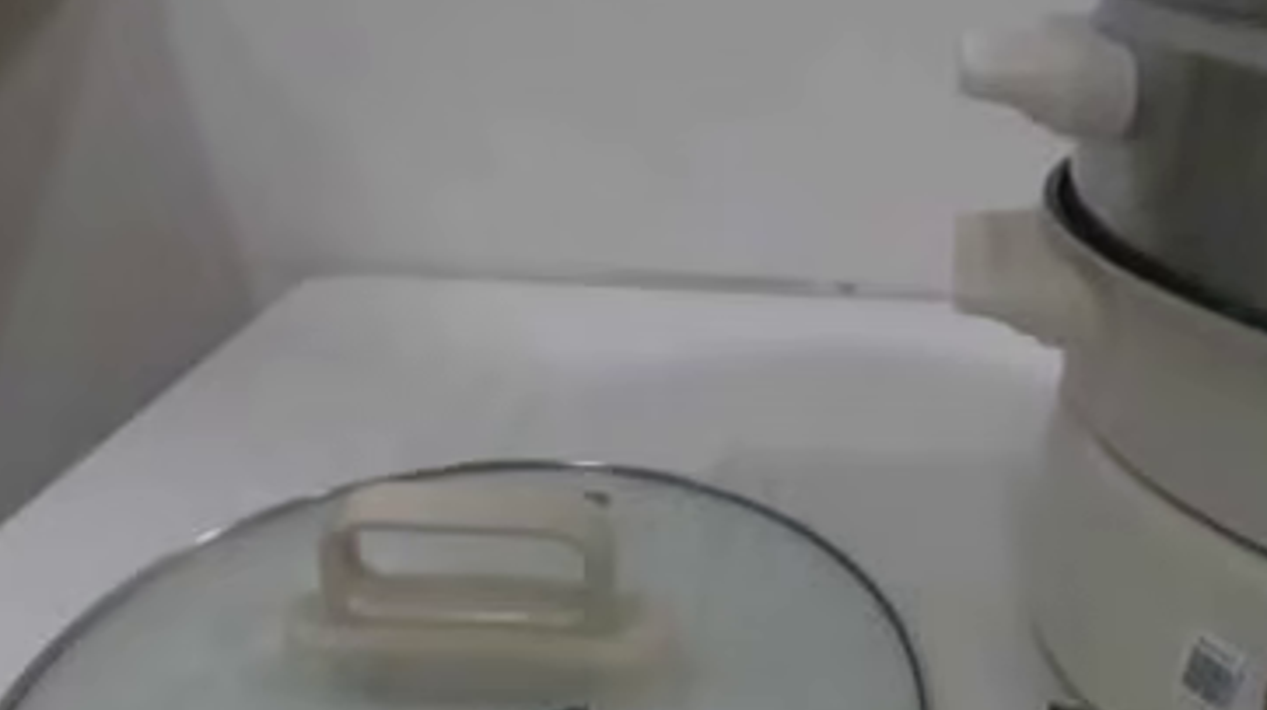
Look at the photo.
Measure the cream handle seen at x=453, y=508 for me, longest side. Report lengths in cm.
8.7 cm

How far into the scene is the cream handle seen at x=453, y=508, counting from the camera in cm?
34.0 cm

